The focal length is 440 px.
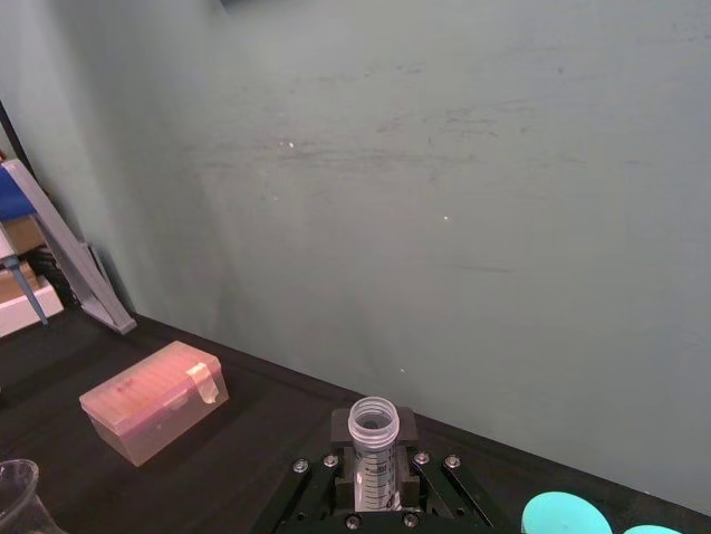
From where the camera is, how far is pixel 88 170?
4.477ft

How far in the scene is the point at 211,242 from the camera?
112.8 centimetres

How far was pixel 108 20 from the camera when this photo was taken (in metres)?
0.981

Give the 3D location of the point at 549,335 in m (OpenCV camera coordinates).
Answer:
(0.307, 0.109, 0.694)

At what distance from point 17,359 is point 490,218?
2.394 ft

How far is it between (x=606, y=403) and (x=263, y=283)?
2.455ft

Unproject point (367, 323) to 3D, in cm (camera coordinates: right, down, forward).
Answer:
(2.6, 11.8, 92.3)

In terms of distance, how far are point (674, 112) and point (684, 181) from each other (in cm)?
8.0

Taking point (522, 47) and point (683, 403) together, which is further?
point (683, 403)

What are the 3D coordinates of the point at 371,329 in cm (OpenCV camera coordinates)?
(3.3, 13.0, 92.7)

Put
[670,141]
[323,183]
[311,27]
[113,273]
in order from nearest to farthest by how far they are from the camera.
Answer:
[670,141]
[311,27]
[323,183]
[113,273]

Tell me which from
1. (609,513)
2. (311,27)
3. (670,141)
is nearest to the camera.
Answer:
(609,513)

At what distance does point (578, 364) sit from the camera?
68.8cm

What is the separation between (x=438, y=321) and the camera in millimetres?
813

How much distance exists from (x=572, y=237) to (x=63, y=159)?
155.0cm

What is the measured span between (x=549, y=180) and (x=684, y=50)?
19.2 centimetres

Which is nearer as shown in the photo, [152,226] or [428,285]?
[428,285]

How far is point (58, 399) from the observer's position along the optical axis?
20.75 inches

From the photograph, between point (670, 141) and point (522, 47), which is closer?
point (670, 141)

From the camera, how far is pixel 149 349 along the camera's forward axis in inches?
23.73

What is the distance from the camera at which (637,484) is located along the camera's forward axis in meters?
0.721

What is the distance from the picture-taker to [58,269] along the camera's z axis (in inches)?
61.13

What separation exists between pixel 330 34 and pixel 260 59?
0.167 meters
